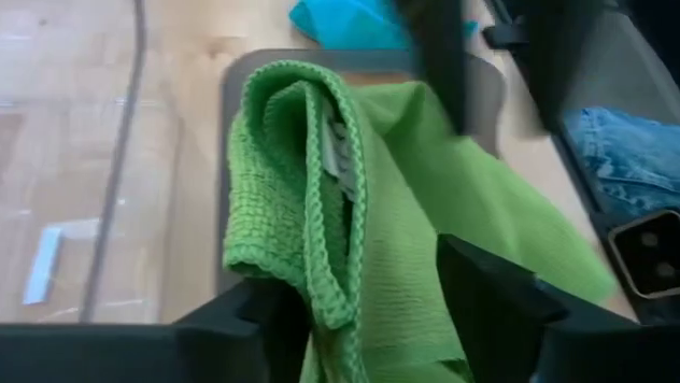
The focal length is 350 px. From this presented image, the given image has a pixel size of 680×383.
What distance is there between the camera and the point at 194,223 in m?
0.205

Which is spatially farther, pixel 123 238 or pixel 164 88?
pixel 164 88

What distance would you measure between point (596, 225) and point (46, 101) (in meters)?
0.378

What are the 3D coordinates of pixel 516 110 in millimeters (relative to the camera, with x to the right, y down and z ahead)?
(144, -66, 282)

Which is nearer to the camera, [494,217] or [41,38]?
[494,217]

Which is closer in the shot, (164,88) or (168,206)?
(168,206)

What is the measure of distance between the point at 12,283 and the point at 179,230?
0.082m

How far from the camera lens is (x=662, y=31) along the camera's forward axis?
5.177 ft

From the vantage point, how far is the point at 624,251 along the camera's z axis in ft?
0.667

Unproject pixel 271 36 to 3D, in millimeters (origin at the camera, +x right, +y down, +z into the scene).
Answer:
(-56, -128, 288)

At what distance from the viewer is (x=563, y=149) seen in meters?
0.269

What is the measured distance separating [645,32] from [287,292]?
2308 millimetres

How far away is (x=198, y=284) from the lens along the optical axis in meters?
0.189

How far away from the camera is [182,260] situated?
7.64 inches

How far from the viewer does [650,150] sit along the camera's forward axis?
1.647ft

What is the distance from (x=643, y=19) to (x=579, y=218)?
211.5 centimetres

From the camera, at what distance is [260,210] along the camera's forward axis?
0.277 feet
